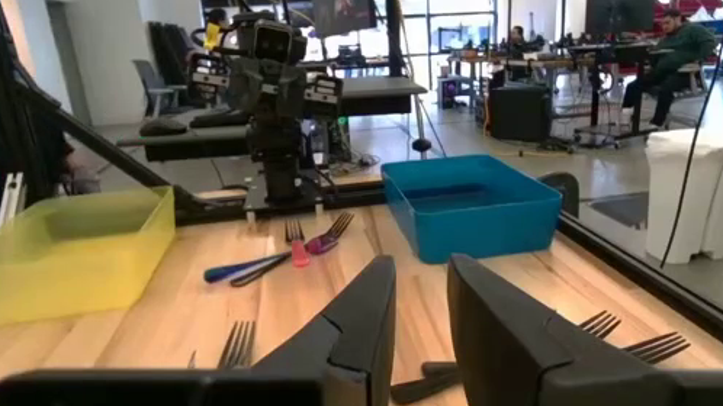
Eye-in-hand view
**Question:** Which of the surface at x=652, y=200 and the surface at x=218, y=358 is at the greater distance from the camera?
**Answer:** The surface at x=652, y=200

**Question:** The surface at x=176, y=345 nearer to the lens than the surface at x=463, y=29?
**Answer:** Yes

**Question:** Using depth, how far is the surface at x=479, y=118 from the surface at x=516, y=67? Answer in meters.
**Answer:** 0.75 m

**Question:** Range to the surface at x=516, y=67? Answer in meters.
**Answer:** 4.93 m

**Question:** Depth check: is the surface at x=57, y=280 in front of the surface at x=479, y=118 from the camera's point of view?
**Answer:** Yes

